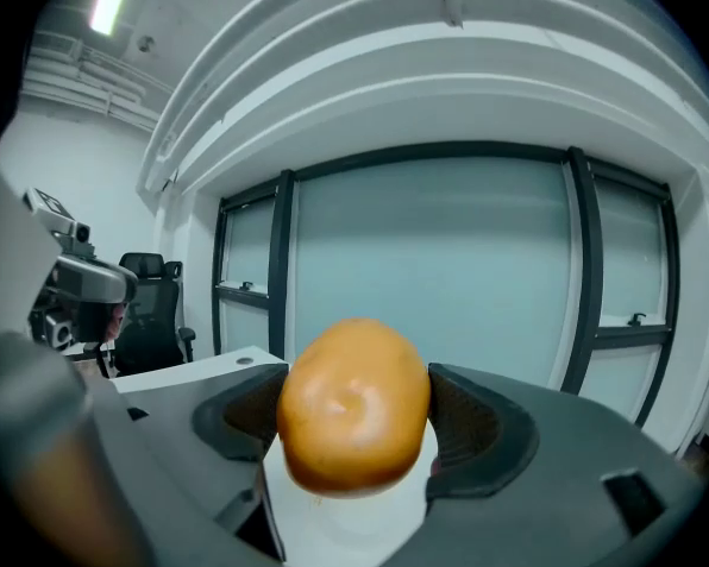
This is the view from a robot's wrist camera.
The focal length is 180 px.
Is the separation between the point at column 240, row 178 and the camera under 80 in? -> Yes
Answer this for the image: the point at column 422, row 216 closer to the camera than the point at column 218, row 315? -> Yes
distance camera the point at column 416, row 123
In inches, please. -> About 23.3 in
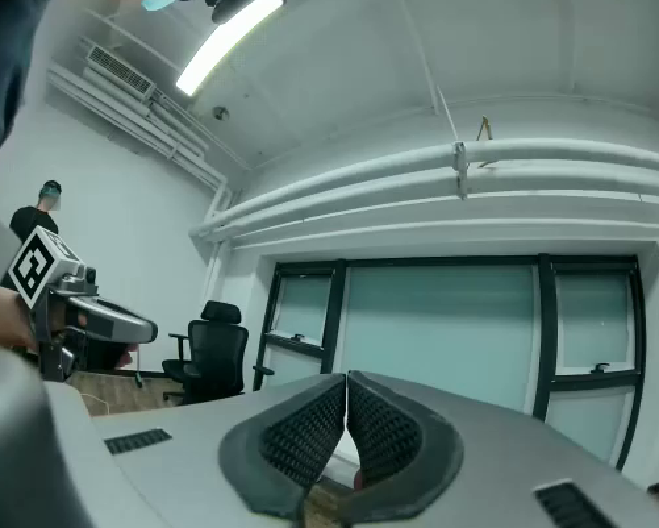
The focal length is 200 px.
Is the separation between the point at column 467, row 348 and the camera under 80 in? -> Yes
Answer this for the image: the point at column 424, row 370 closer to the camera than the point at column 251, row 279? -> Yes
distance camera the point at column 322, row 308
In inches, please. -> About 76.2 in
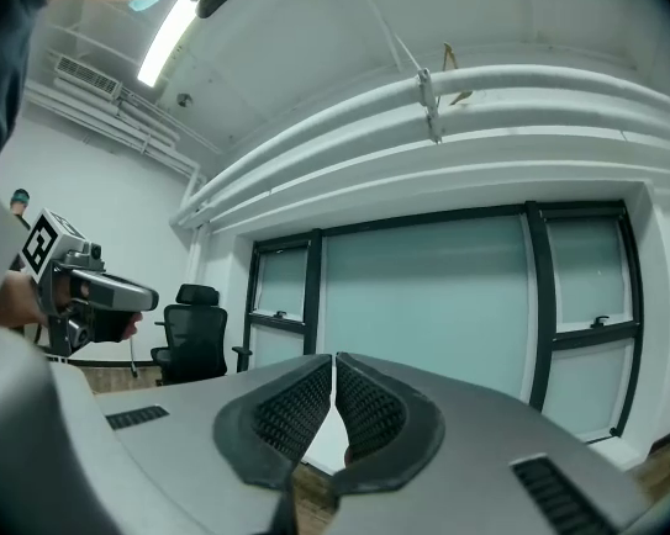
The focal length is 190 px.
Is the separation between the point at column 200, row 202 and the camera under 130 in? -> Yes
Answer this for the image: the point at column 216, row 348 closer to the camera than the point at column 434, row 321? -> No
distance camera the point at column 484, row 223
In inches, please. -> About 41.6 in
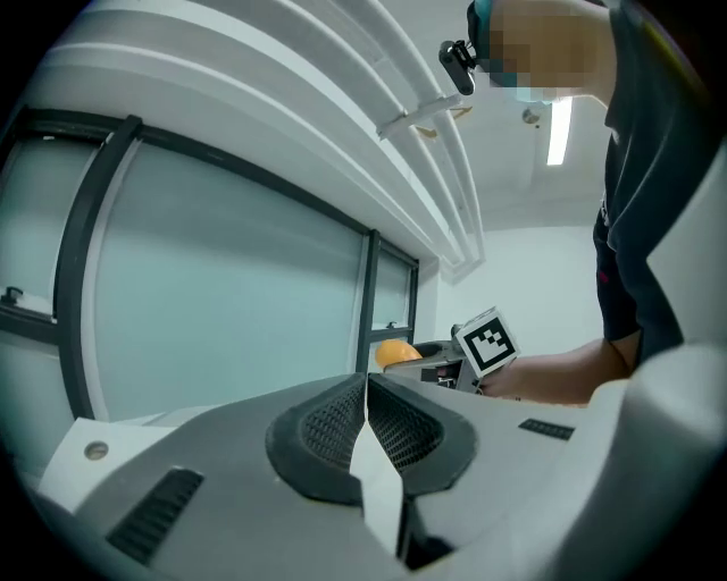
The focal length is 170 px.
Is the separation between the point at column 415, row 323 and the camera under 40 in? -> No
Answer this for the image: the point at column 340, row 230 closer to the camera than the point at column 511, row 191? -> Yes
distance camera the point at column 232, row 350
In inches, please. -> About 27.1 in
